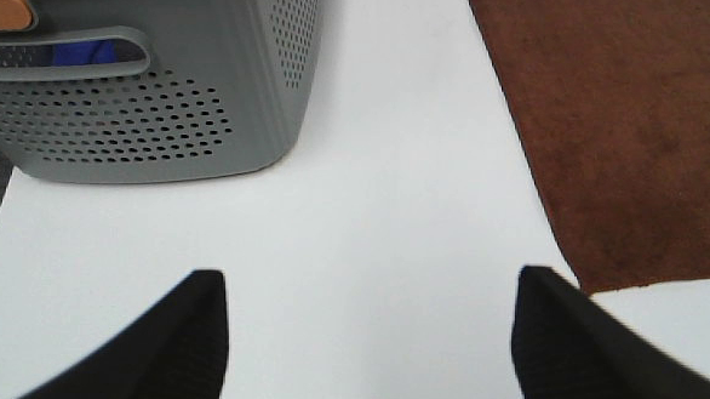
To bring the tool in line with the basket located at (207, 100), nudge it left.
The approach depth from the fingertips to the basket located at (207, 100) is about 285 millimeters.
